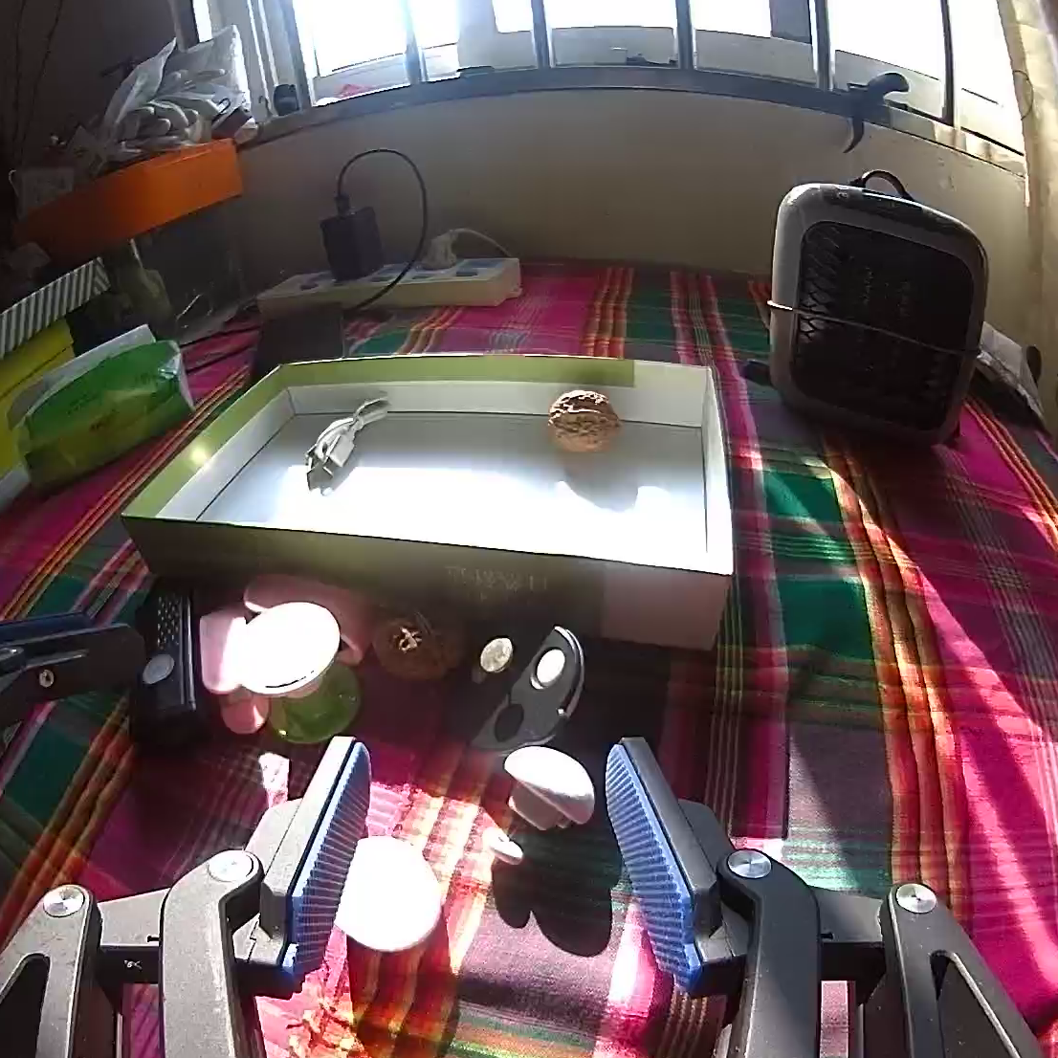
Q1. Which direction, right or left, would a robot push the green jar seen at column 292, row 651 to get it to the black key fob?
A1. right

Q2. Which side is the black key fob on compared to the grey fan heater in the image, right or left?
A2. left

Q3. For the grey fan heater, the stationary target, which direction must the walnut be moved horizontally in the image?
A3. right

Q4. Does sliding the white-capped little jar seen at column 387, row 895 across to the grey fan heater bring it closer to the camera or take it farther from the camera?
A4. farther

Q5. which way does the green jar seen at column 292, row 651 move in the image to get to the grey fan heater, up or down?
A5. up

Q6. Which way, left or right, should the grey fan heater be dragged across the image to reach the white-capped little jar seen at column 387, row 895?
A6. left

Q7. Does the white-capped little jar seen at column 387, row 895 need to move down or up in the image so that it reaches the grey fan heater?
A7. up

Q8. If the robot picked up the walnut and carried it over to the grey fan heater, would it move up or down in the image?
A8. up

